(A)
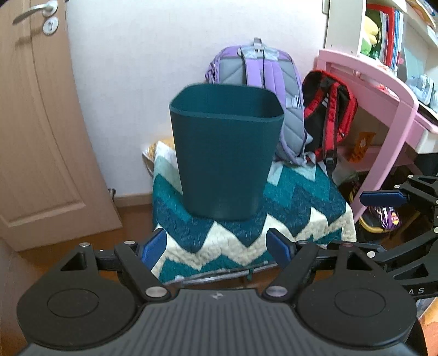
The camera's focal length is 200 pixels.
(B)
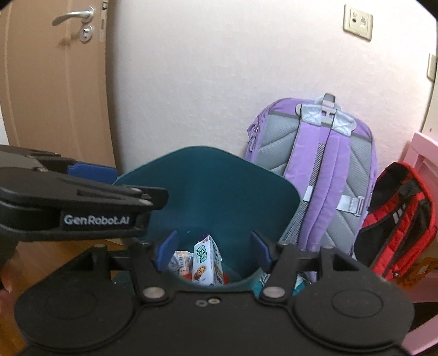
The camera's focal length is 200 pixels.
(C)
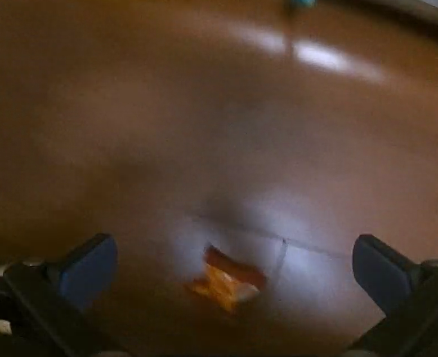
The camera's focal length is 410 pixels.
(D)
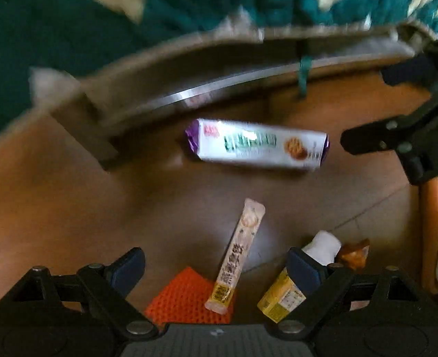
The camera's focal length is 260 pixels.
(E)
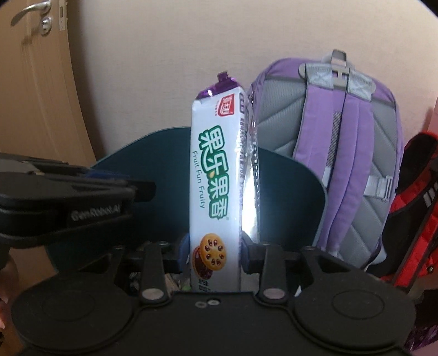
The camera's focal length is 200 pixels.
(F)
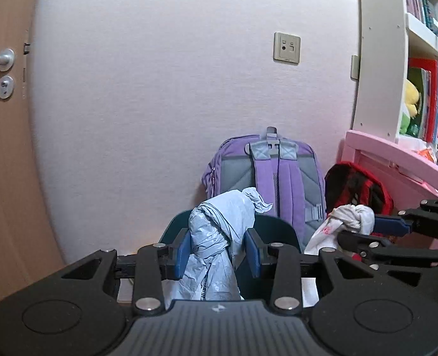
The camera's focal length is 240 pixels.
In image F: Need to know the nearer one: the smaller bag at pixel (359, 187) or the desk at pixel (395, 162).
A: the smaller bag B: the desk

B

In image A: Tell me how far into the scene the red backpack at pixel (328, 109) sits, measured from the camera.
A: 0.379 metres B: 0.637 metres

B

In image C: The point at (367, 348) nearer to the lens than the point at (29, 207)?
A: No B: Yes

B

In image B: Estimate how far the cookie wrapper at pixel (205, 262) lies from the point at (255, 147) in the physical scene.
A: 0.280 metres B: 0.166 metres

A

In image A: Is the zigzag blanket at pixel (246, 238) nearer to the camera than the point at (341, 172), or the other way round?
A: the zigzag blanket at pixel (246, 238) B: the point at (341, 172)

A

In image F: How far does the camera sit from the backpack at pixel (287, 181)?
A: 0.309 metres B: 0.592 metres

B

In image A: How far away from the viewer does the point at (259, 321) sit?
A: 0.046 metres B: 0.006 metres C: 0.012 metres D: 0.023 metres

A

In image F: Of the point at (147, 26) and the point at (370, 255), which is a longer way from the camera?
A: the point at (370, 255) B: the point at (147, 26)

B

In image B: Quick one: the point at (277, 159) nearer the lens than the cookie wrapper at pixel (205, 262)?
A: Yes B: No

B

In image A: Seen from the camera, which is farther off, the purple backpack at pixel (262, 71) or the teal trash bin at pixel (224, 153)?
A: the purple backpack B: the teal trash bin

A

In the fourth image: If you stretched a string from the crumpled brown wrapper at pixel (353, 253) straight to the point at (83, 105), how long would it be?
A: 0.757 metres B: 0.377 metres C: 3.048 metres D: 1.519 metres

B

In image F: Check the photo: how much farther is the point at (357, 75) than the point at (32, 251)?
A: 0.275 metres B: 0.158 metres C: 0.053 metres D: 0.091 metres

B

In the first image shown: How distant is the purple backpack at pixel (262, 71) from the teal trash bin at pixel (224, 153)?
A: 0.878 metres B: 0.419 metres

B

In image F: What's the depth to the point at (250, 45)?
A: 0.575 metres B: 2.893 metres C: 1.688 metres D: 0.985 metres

A

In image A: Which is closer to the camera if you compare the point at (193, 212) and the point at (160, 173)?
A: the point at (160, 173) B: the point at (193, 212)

B

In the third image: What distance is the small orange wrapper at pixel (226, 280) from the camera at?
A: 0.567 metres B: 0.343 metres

B

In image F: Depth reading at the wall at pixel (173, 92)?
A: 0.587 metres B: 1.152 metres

A

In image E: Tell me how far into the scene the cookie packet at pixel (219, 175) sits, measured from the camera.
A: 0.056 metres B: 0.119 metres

B

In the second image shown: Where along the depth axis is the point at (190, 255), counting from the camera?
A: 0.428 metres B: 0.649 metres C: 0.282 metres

A

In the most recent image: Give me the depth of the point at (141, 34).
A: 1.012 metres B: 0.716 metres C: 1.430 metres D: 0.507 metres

D

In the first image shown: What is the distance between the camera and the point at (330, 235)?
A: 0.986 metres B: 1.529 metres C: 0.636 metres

C

